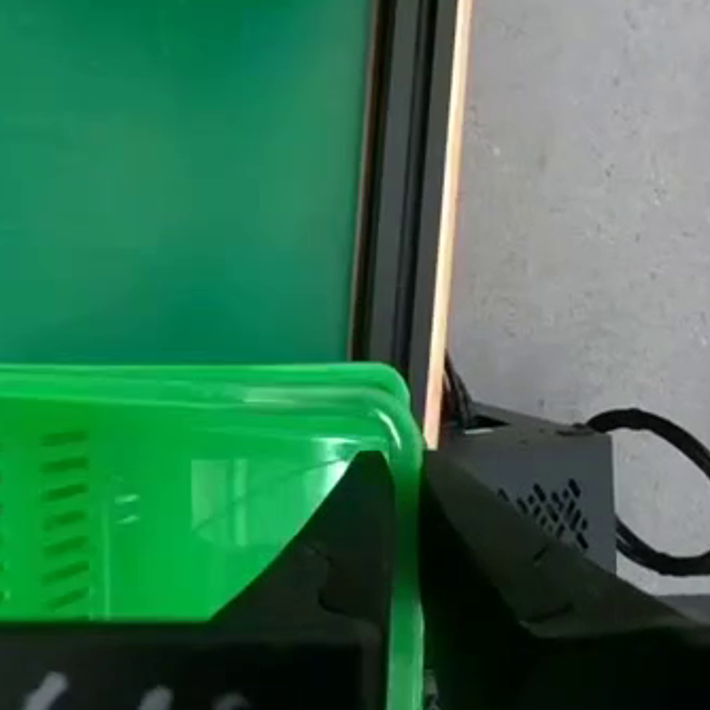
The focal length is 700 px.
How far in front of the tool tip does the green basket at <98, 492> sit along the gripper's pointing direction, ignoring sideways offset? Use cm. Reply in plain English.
Ignoring sideways offset, the green basket at <98, 492> is ahead of the fingertips along the tool axis by 6.4 cm.
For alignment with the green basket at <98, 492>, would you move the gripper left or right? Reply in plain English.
The green basket at <98, 492> lies to the gripper's left.
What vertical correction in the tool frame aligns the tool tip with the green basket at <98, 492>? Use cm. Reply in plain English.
In the end effector's frame, the green basket at <98, 492>'s up/down displacement from the approach line is 4.1 cm down.
